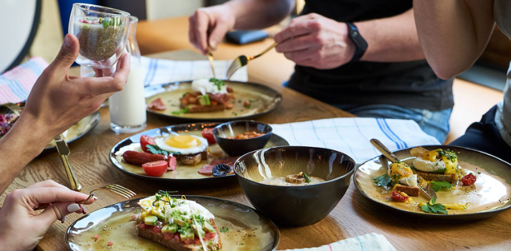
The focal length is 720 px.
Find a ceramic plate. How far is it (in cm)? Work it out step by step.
Location: (181, 168)
Endpoints: (110, 159), (288, 144)
Apparent size = √((288 − 110)² + (159 − 144)²) = 179 px
Actual size ≈ 27.3 cm
Depth = focal length × actual size ÷ apparent size = 720 × 27.3 ÷ 179 = 109.8 cm
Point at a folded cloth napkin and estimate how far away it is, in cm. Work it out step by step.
Location: (355, 135)
Endpoints: (274, 133), (439, 143)
Apparent size = √((439 − 274)² + (143 − 133)²) = 165 px
Actual size ≈ 29.2 cm
Depth = focal length × actual size ÷ apparent size = 720 × 29.2 ÷ 165 = 127.4 cm
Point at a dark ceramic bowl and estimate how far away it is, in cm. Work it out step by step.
Location: (294, 196)
Endpoints: (238, 182), (349, 183)
Apparent size = √((349 − 238)² + (183 − 182)²) = 111 px
Actual size ≈ 14.5 cm
Depth = focal length × actual size ÷ apparent size = 720 × 14.5 ÷ 111 = 94.1 cm
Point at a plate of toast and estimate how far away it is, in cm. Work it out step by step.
Location: (210, 100)
Endpoints: (145, 101), (281, 100)
Apparent size = √((281 − 145)² + (101 − 100)²) = 136 px
Actual size ≈ 26.9 cm
Depth = focal length × actual size ÷ apparent size = 720 × 26.9 ÷ 136 = 142.4 cm
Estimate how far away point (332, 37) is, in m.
1.383
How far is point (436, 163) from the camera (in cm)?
103.6
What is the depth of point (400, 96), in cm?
153.2
